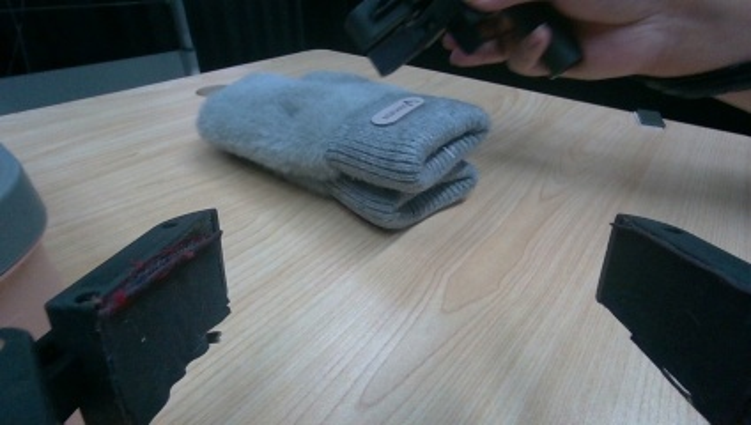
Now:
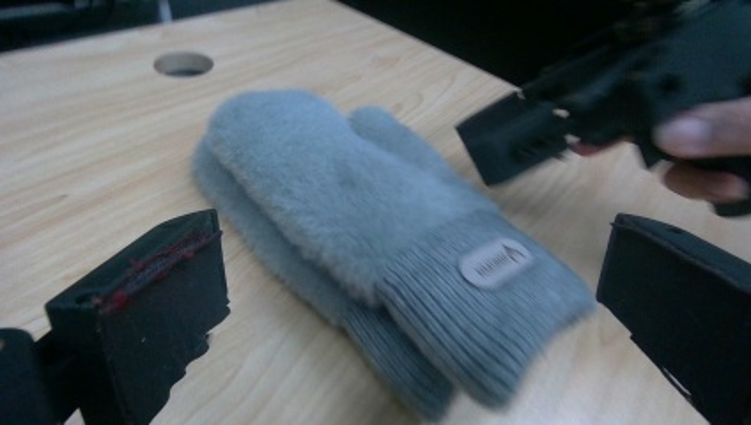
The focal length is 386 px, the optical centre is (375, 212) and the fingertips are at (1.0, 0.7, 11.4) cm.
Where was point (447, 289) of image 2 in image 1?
[365, 134]
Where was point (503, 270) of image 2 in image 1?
[402, 111]
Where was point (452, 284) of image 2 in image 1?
[368, 130]
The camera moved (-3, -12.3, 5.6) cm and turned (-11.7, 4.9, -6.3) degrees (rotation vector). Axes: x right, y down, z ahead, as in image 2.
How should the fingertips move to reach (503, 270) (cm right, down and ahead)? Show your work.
Match in image 1: (402, 111)
Lens distortion: small
Corrected for the turn = (402, 111) rotated by (11.7, -4.9, 6.3) degrees = (386, 24)
Shift in y = 24 − 270 = -246 px
Pixels from centre = 24 − 212 = -188 px
Depth = (focal length × move down − pixels from centre × move ahead) ÷ shift = (386 × (-12.3) − (-188) × 5.6) ÷ (-246) = (-4747.8 − (-1052.8)) ÷ (-246) = -3695 ÷ (-246) = 15.0 cm
Right of the camera = (x − centre x) × depth ÷ focal length = (503 − 375) × 15.0 ÷ 386 = 5.0 cm
Down from the camera = (y − centre y) × depth ÷ focal length = (270 − 212) × 15.0 ÷ 386 = 2.3 cm
From the fingertips = (right, down, depth) − fingertips = (5.0, 2.3, 15.0) − (1.0, 0.7, 11.4) = (4.0, 1.6, 3.6) cm
Between the fingers? no
